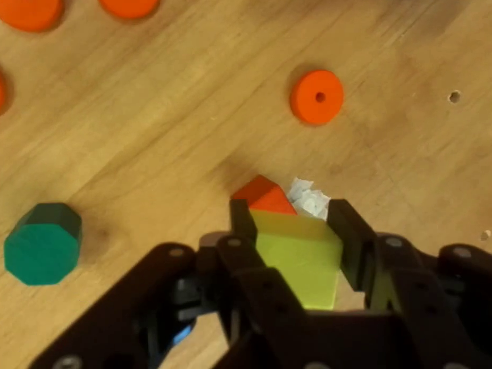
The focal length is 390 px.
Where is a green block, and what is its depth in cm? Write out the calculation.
Location: (42, 244)
Opposite edges: (19, 279), (73, 211)
Size in the image = √((73 − 19)² + (279 − 211)²) = 87 px
True size ≈ 4.8 cm
Depth = focal length × true size ÷ size in the image = 390 × 4.8 ÷ 87 = 21.5 cm
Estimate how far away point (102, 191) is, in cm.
25.1
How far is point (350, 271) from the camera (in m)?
0.14
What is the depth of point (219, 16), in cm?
24.5
